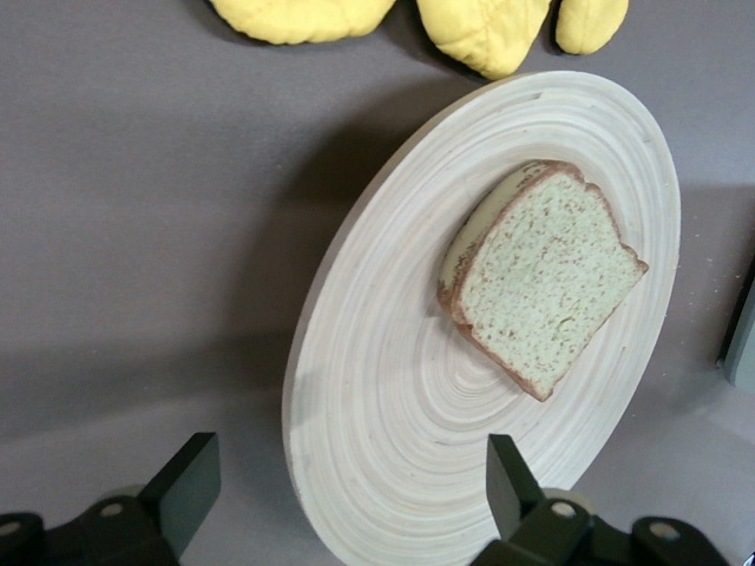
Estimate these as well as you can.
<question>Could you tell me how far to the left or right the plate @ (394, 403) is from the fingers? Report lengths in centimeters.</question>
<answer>right: 1.7 cm</answer>
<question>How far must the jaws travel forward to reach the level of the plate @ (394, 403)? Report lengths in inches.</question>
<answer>3.3 in</answer>
